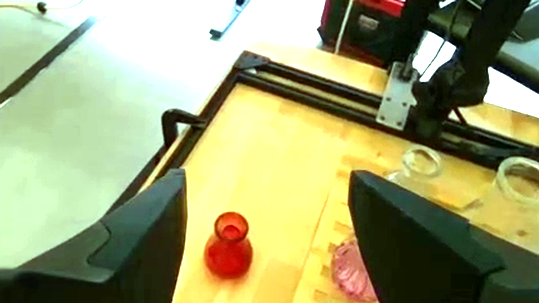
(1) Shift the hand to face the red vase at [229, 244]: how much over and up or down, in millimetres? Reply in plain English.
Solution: To face the red vase at [229, 244] head-on, the hand should translate 12 millimeters to the left and 273 millimeters down.
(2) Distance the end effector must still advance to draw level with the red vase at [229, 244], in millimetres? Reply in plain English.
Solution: In the gripper's forward direction, the gap from the tips to the red vase at [229, 244] measures 331 millimeters.
